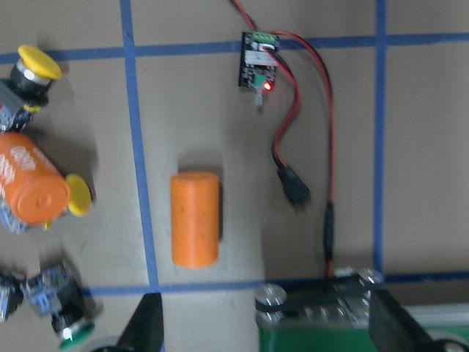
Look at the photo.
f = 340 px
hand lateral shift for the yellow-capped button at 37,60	19 cm to the left
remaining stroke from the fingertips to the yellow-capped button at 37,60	15 cm
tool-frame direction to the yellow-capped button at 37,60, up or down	up
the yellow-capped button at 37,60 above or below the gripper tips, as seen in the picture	above
